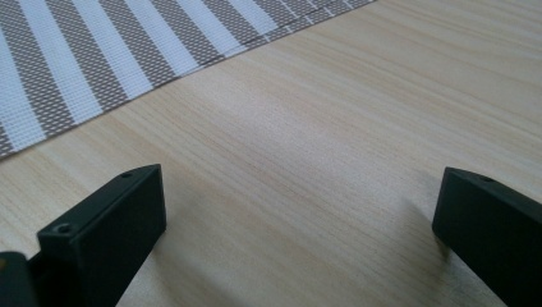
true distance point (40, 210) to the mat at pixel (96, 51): 7.9 cm.
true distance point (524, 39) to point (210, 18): 16.0 cm.
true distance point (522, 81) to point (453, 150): 5.5 cm.
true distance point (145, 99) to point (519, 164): 15.6 cm.
